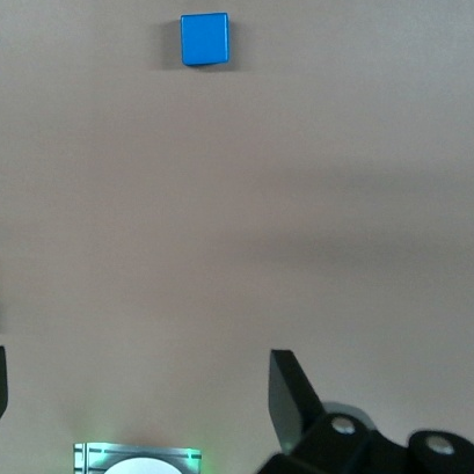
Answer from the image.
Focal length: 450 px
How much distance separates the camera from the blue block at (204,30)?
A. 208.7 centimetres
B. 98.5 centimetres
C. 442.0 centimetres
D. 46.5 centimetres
D
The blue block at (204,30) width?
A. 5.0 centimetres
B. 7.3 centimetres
A
